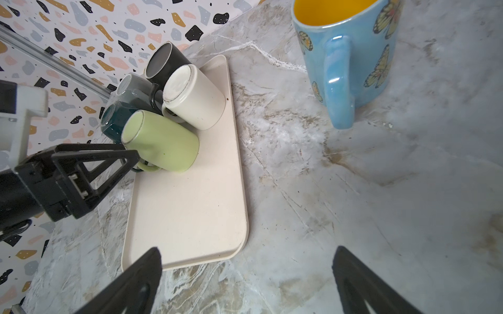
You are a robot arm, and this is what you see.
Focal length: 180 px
Only counting the approach direction, the blue butterfly mug near [346, 31] is forward of the fingertip plane by 0.095 metres.
The lateral shift required before the jaws line up with the black mug near [168, 59] is 0.144 metres left.
Right now, the tray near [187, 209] is 0.230 metres from the gripper tips.
The gap between the jaw tips and the white mug near [192, 97] is about 0.250 metres.
The lateral and vertical move bringing the gripper in line with the blue butterfly mug near [346, 31] is 0.073 metres right and 0.107 metres up.
The sideways correction needed to align the end effector with the green mug near [165, 143] is 0.136 metres left.
